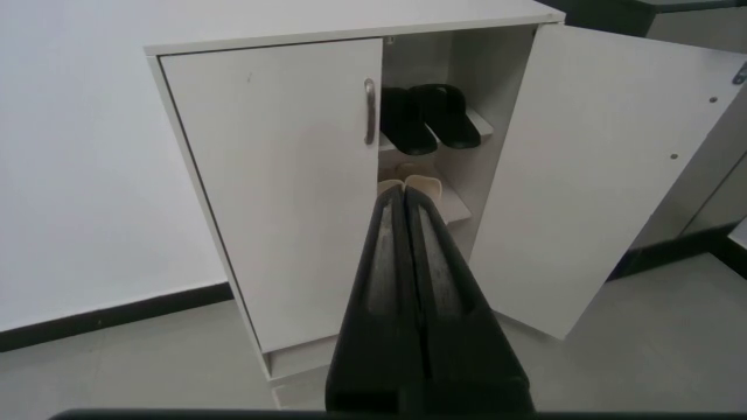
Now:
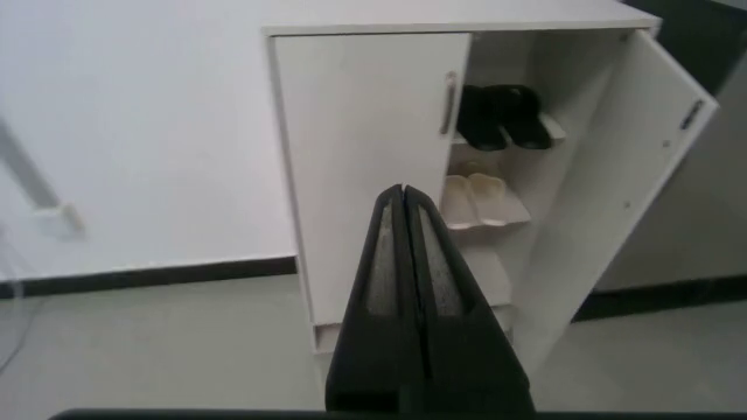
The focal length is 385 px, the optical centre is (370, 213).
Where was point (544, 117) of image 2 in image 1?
[470, 114]
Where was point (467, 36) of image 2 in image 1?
[381, 41]
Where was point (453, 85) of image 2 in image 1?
[372, 92]
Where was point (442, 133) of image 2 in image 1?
[368, 143]
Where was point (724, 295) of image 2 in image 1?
[651, 263]
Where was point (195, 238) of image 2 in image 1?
[120, 276]
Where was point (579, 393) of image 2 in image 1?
[535, 378]
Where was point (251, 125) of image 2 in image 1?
[166, 148]
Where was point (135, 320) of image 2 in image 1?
[59, 376]
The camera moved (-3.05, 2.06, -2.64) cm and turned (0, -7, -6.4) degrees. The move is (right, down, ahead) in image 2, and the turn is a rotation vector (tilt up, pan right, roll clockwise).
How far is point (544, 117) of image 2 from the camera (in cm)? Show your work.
Same point in image 1: (470, 114)
Lens distortion: small
With the camera's turn undone = (470, 114) rotated by (0, 7, 6.4) degrees = (533, 125)
Parallax in x = 533 - 544 = -11 px
Pixels from centre = 533 - 370 = 163 px
Depth = (focal length · move right - pixels from centre · move ahead) / parallax = (385 · (-3.05) - 163 · (-2.64)) / (-11) = (-1174.25 - (-430.32)) / (-11) = -743.93 / (-11) = 67.6 cm
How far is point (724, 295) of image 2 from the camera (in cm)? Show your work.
Same point in image 1: (651, 263)
Lens distortion: small
With the camera's turn undone = (651, 263) rotated by (0, 7, 6.4) degrees = (722, 305)
Parallax in y = 305 - 295 = 10 px
Pixels from centre = 305 - 213 = 92 px
Depth = (focal length · move down - pixels from centre · move ahead) / parallax = (385 · 2.06 - 92 · (-2.64)) / 10 = (793.1 - (-242.88)) / 10 = 1035.98 / 10 = 103.6 cm
